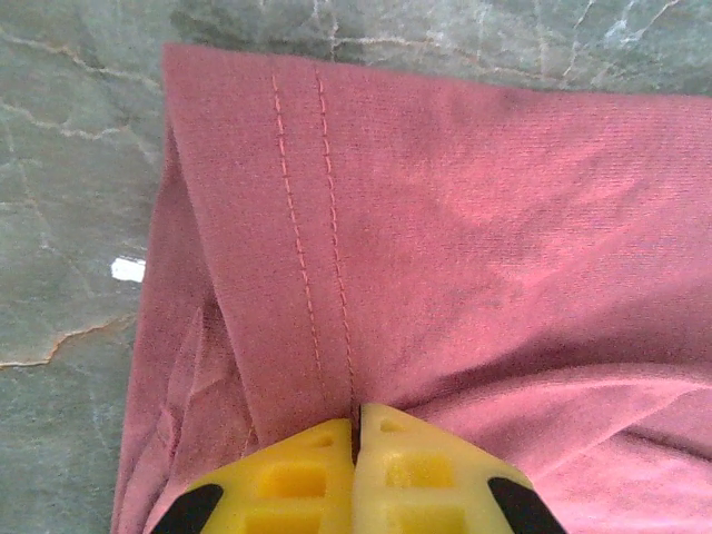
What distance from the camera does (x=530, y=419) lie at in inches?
4.20

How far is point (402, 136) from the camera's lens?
77 millimetres

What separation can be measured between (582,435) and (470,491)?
66 mm

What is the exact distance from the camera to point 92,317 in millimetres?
86

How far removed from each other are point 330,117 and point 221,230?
27 mm

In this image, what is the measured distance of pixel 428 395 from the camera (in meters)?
0.100

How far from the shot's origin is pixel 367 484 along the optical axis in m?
0.061

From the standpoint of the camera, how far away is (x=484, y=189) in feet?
0.276

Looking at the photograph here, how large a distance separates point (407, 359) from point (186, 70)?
0.068 meters

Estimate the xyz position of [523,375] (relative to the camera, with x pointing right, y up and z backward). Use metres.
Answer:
(0.041, -0.026, -0.104)

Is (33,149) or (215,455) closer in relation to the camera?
(33,149)

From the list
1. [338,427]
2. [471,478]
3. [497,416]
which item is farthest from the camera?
[497,416]

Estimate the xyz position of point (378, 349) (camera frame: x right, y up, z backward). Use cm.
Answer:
(0.6, -1.7, -9.1)

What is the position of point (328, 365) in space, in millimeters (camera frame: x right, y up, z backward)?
(-4, -20, -89)

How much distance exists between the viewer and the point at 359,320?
3.45 inches

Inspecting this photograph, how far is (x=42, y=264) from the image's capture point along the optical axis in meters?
0.080

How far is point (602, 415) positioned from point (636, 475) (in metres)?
0.032

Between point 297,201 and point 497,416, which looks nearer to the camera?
point 297,201

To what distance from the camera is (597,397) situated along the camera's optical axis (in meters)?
0.108

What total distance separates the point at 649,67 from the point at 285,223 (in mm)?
76

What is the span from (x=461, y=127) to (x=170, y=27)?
5.1 cm

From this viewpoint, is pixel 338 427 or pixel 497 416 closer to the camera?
pixel 338 427

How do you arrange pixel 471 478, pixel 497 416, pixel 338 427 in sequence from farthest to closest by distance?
pixel 497 416, pixel 338 427, pixel 471 478
